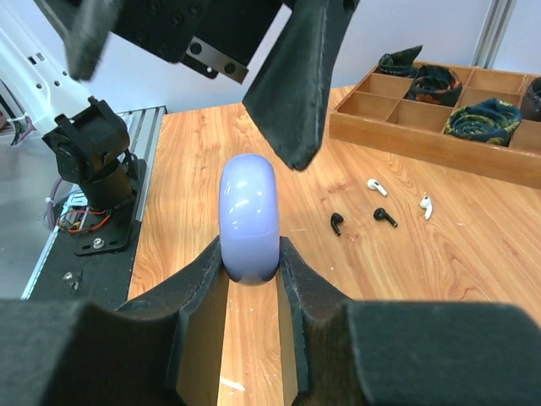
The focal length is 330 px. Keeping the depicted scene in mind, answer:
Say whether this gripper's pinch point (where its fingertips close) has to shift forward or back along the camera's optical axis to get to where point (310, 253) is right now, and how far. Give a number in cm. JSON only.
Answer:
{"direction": "forward", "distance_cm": 24.5}

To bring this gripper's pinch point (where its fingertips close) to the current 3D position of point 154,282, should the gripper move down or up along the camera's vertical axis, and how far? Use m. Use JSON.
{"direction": "down", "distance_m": 0.076}

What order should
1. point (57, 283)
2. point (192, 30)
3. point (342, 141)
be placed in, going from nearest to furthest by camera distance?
point (192, 30)
point (57, 283)
point (342, 141)

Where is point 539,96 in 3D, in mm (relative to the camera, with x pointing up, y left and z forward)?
(148, -386, 462)

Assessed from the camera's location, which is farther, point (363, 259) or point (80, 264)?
point (80, 264)

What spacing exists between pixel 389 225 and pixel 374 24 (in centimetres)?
46.7

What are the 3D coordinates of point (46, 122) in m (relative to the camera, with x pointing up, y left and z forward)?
(0.089, 0.250, 0.366)

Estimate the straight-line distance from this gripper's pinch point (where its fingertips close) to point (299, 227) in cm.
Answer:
28.1

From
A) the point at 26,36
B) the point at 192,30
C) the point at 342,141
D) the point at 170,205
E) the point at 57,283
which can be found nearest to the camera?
the point at 192,30

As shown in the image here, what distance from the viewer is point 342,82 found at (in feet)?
2.401

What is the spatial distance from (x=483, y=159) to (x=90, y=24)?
506 mm

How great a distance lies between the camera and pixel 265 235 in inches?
4.03

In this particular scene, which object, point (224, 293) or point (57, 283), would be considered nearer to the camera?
point (224, 293)

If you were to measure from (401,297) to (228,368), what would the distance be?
0.188m

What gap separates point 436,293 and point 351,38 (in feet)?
1.789

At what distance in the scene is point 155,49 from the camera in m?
0.149

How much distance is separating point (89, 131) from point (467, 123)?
513mm

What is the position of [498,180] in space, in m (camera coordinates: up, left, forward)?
(0.028, -0.322, 0.454)

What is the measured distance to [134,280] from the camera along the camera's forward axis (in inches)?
15.29

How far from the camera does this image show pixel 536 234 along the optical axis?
15.05 inches

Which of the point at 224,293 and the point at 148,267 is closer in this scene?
the point at 224,293

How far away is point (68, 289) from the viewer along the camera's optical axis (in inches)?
15.03

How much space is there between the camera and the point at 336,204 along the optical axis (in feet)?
1.480

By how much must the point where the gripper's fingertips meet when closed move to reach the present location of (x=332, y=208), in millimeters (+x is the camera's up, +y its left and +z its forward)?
(9, -94, 297)

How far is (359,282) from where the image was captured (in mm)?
359

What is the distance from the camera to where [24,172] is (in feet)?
1.905

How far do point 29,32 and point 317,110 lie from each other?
0.390 meters
